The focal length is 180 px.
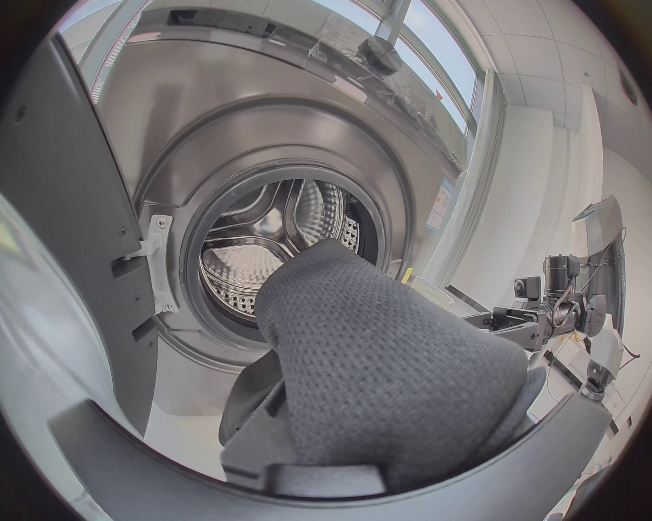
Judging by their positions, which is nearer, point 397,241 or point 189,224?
point 189,224

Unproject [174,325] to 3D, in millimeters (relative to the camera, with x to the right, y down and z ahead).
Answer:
(-220, 96, 197)

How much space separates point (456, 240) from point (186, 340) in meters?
2.10

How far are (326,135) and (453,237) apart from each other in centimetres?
186.5

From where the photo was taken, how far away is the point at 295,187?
1.524ft

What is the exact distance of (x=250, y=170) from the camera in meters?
0.16

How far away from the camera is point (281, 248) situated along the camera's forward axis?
0.53 meters

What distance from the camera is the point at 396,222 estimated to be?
29.3cm

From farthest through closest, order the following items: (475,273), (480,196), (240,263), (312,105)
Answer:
(475,273)
(480,196)
(240,263)
(312,105)

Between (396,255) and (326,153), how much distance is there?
0.23 meters

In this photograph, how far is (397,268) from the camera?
0.35m

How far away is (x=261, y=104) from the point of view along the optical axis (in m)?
0.13

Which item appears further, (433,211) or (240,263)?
(240,263)

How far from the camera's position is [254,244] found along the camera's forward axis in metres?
0.49

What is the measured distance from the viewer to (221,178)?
0.15 metres

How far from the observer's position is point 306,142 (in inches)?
6.93

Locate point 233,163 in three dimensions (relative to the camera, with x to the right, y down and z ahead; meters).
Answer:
(-0.094, -0.099, 0.153)

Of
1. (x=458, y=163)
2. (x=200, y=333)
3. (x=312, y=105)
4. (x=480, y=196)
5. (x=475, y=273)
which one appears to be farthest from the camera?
(x=475, y=273)

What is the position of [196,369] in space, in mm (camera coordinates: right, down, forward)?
(-225, 191, 231)

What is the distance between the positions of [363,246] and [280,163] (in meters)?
0.22

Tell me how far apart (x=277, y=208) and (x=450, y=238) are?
5.794ft

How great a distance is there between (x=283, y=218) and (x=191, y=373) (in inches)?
16.54

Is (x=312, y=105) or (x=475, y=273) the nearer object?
(x=312, y=105)
